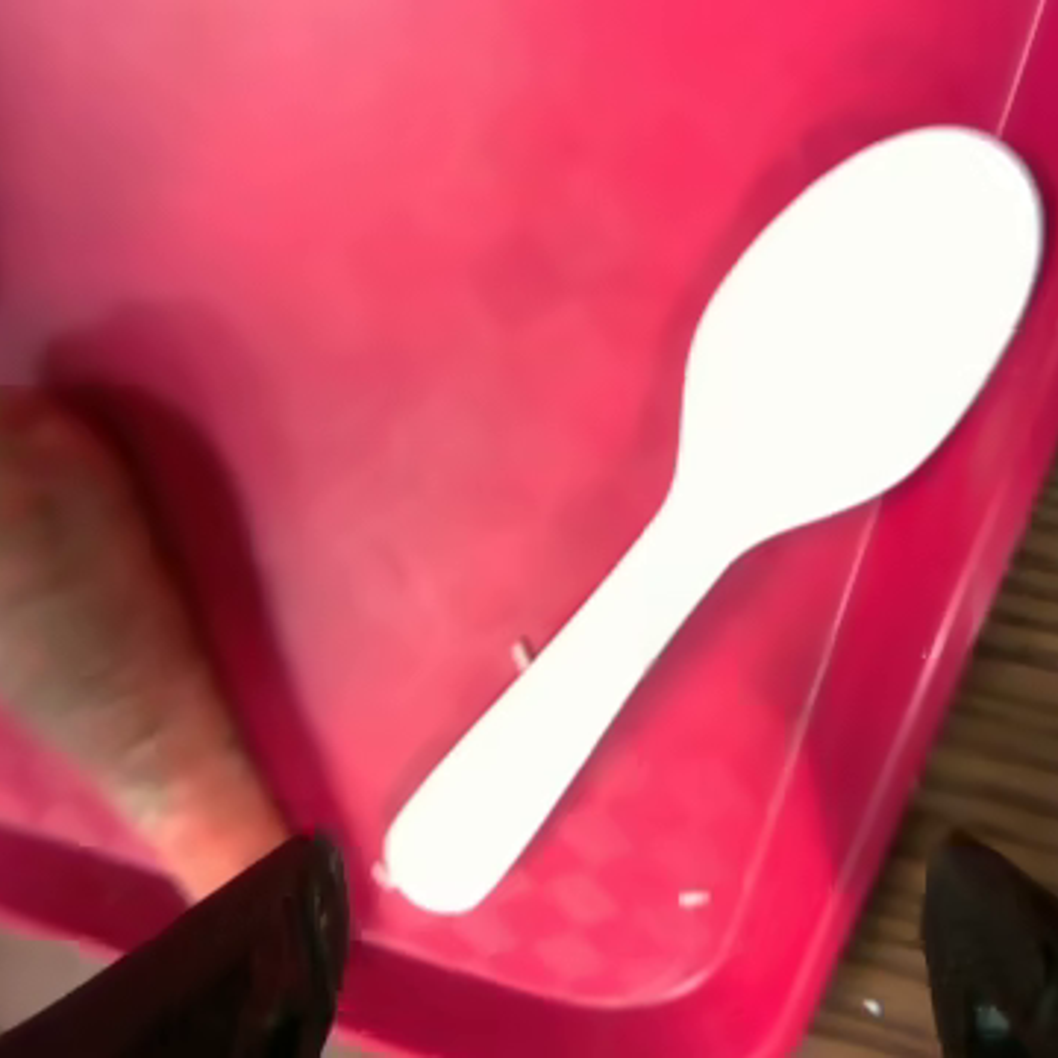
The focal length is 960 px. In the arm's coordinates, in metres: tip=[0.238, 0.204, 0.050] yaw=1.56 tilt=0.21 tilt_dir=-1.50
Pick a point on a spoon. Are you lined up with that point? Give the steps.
Spoon: at (730, 501)
Where the gripper would land: (712, 600)
Gap right in the picture ~ 0.003 m
Gap up in the picture ~ 0.020 m
Picture right, in the arm's axes = (cos(yaw), sin(yaw)) = (cos(1.56), sin(1.56)) = (0.011, 1.000)
Picture up, in the arm's axes = (-sin(yaw), cos(yaw)) = (-1.000, 0.011)
Move = gap right * picture right + gap up * picture up = 0.003 * (0.011, 1.000) + 0.020 * (-1.000, 0.011) = (-0.020, 0.003) m
Goal = tip + move = (0.238, 0.204) + (-0.020, 0.003) = (0.218, 0.207) m
Length of the move = sqrt((-0.020)**2 + 0.003**2) = 0.02022 m
Lined up (within 0.02 m)? 0.02022 >= 0.02, so no
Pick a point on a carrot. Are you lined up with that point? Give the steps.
Carrot: at (57, 618)
Where the gripper would land: (712, 600)
Gap right in the picture ~ -0.095 m
Gap up in the picture ~ -0.002 m
Picture right, in the arm's axes = (cos(yaw), sin(yaw)) = (cos(1.56), sin(1.56)) = (0.011, 1.000)
Picture up, in the arm's axes = (-sin(yaw), cos(yaw)) = (-1.000, 0.011)
Move = gap right * picture right + gap up * picture up = -0.095 * (0.011, 1.000) + (-0.002) * (-1.000, 0.011) = (0.001, -0.095) m
Goal = tip + move = (0.238, 0.204) + (0.001, -0.095) = (0.239, 0.109) m
Length of the move = sqrt(0.001**2 + (-0.095)**2) = 0.095 m
Lined up (within 0.02 m)? 0.095 >= 0.02, so no
